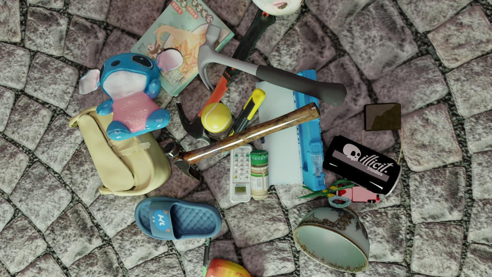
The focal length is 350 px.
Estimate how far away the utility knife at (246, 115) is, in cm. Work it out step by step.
Edges: (260, 88), (231, 135)
Actual size across the line of sight ≈ 12.3 cm
Size in pixels = sqrt((260 - 231)^2 + (135 - 88)^2) = 55 px
Distance = focal length * actual size / size in pixels = 350 * 12.3 / 55 = 78.3 cm
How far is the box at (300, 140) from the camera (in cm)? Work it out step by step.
Edges: (256, 83), (324, 188)
Actual size across the line of sight ≈ 26.8 cm
Size in pixels = sqrt((324 - 256)^2 + (188 - 83)^2) = 125 px
Distance = focal length * actual size / size in pixels = 350 * 26.8 / 125 = 75.0 cm
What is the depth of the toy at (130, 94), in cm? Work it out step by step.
Edges: (177, 50), (109, 138)
Actual size across the line of sight ≈ 23.2 cm
Size in pixels = sqrt((177 - 109)^2 + (138 - 50)^2) = 111 px
Distance = focal length * actual size / size in pixels = 350 * 23.2 / 111 = 73.2 cm
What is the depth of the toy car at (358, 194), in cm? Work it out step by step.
Edges: (336, 193), (379, 195)
Actual size across the line of sight ≈ 9.4 cm
Size in pixels = sqrt((379 - 336)^2 + (195 - 193)^2) = 43 px
Distance = focal length * actual size / size in pixels = 350 * 9.4 / 43 = 76.5 cm
